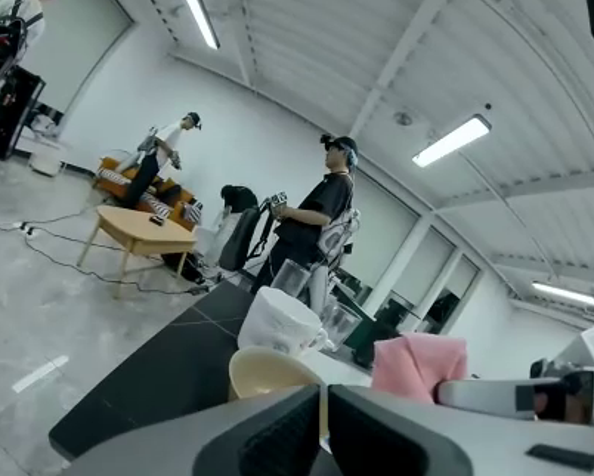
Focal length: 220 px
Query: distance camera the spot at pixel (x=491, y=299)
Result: The spot at pixel (x=491, y=299) has a depth from the camera of 3640 millimeters.
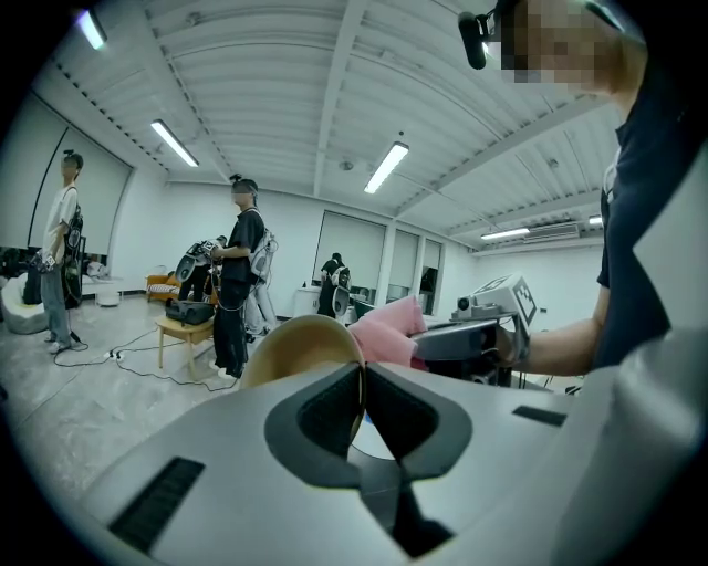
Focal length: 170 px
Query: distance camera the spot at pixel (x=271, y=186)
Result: The spot at pixel (x=271, y=186) has a depth from the camera of 3052 millimeters.
